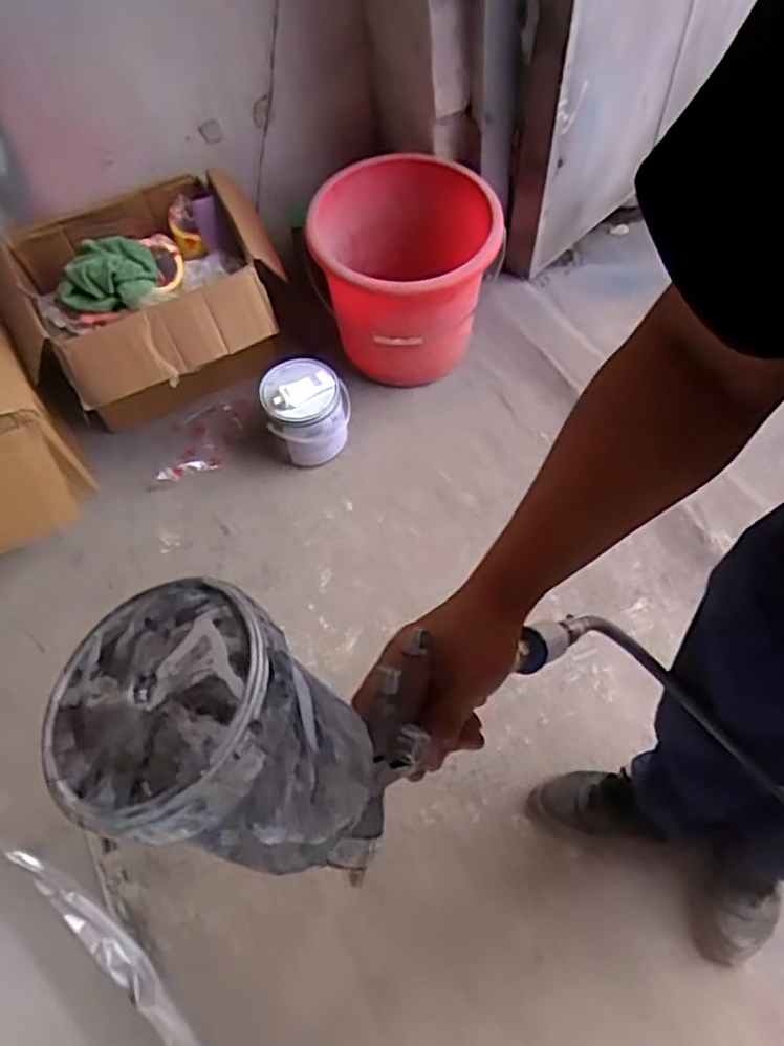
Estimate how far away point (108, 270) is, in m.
1.315
